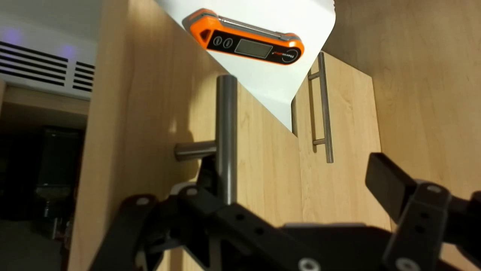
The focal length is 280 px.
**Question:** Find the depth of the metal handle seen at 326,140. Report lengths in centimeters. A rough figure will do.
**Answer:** Roughly 48 cm.

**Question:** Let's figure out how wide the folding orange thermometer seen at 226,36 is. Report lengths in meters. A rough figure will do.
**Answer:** Roughly 0.04 m.

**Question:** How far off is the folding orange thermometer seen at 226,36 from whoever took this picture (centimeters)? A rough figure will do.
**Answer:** Roughly 31 cm.

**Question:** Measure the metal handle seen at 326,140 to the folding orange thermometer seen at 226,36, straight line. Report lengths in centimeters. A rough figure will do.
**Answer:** Roughly 26 cm.

